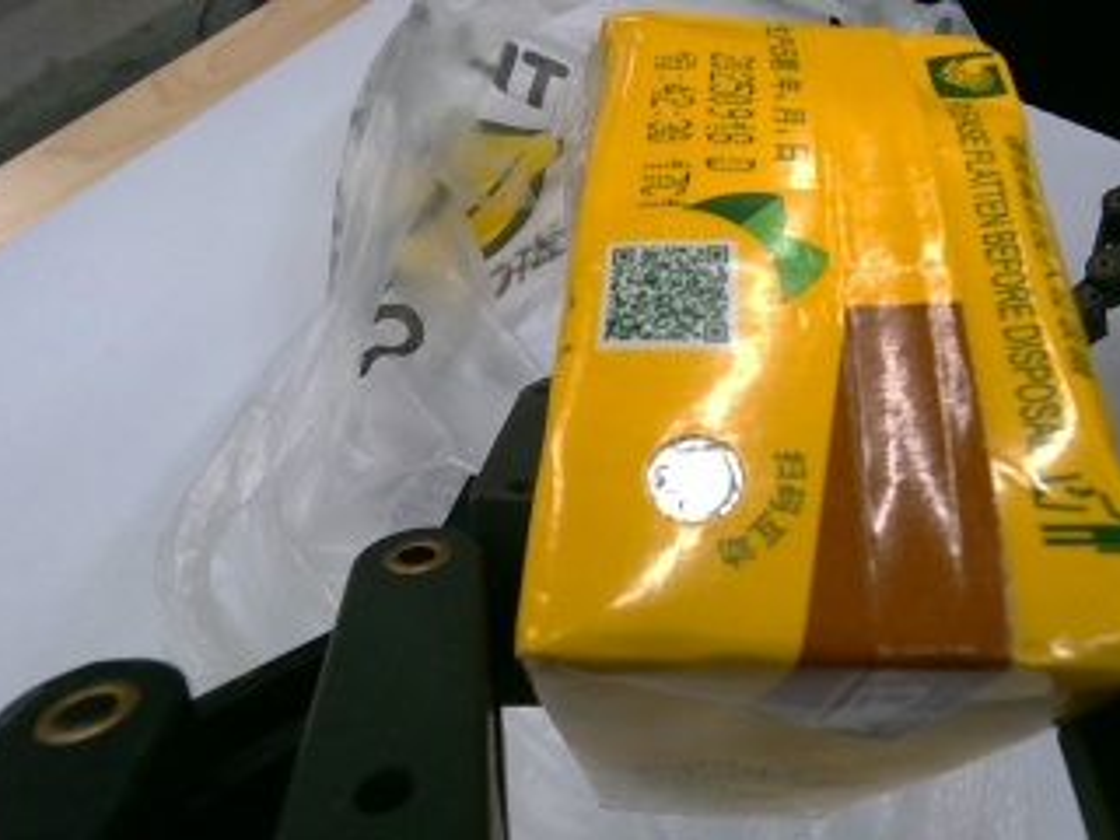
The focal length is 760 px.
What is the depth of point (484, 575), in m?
0.077
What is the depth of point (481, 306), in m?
0.234
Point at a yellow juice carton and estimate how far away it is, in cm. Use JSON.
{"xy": [845, 568], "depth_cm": 6.1}
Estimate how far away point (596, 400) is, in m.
0.068
